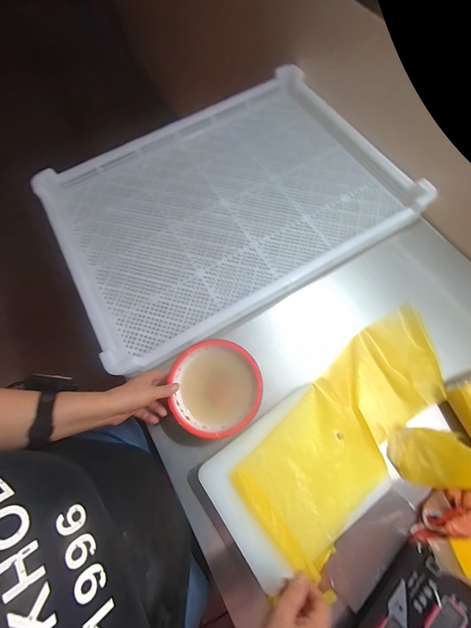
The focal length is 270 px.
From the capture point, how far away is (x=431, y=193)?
0.583 meters

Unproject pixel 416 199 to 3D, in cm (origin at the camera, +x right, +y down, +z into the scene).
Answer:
(40.1, -25.5, 59.8)

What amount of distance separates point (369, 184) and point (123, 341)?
0.703 metres

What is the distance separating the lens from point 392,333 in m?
0.551

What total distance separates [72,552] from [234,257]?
1.779 feet

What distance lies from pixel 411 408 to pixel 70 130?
1.027 metres

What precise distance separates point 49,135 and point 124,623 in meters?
0.935

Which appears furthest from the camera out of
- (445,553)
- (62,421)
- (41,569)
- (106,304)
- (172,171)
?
(172,171)

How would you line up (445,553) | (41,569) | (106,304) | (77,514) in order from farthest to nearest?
(106,304) → (445,553) → (77,514) → (41,569)

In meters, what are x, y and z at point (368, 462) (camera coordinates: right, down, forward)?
(0.215, 0.241, 0.435)

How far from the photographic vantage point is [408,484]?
46.0 cm

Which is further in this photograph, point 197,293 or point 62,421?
point 197,293

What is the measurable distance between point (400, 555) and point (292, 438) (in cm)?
23.7

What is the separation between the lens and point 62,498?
0.193 metres

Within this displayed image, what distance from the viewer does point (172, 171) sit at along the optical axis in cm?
70.9

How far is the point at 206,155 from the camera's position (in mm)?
722

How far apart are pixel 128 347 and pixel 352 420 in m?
0.454

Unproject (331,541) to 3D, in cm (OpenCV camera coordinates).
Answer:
(14.5, 34.6, 40.8)

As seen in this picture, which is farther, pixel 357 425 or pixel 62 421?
pixel 357 425

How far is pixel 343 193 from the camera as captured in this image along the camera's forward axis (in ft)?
2.211

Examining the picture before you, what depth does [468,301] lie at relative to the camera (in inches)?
28.22

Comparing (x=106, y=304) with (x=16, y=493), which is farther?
(x=106, y=304)

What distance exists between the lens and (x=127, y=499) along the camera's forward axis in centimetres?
29.2
